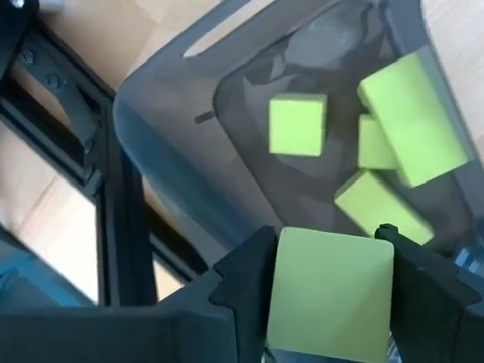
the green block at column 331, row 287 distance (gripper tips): 3 centimeters
